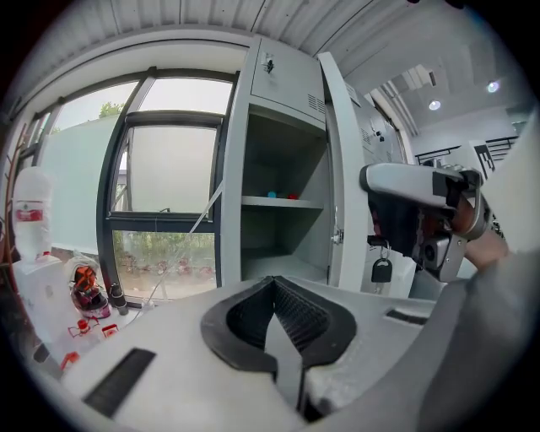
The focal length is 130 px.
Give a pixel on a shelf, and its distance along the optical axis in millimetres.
(283,202), 327 millimetres
